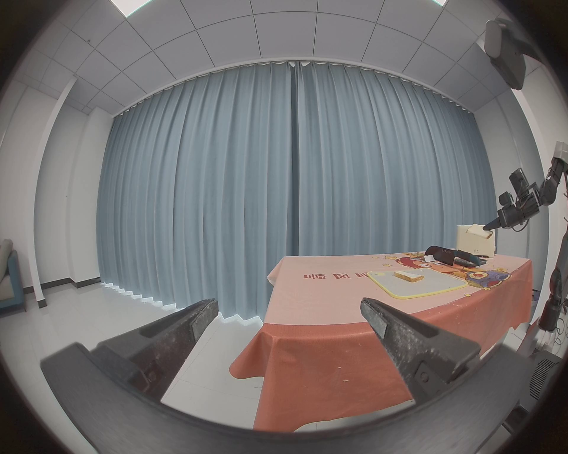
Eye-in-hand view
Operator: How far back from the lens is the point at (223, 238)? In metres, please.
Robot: 1.33 m
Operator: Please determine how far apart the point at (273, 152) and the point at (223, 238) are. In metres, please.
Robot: 0.88 m
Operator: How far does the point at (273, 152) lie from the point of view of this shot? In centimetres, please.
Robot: 128 cm
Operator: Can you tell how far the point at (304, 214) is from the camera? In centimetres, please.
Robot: 125 cm
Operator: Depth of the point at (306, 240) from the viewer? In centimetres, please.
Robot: 126 cm
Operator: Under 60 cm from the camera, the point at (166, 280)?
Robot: no
